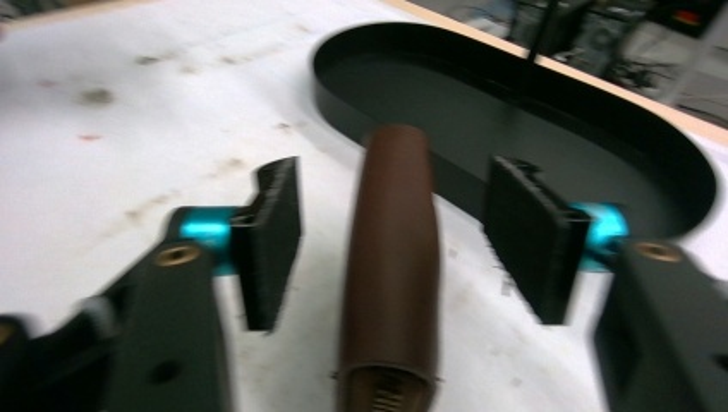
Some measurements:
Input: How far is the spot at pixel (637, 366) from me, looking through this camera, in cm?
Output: 6.2 centimeters
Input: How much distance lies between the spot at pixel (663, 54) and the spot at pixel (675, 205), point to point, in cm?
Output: 216.4 centimeters
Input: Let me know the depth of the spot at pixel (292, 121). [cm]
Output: 28.8 centimeters
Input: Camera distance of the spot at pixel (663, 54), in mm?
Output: 1821 millimeters
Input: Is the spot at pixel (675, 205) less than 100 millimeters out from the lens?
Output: Nope
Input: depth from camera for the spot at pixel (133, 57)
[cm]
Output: 34.8 centimeters
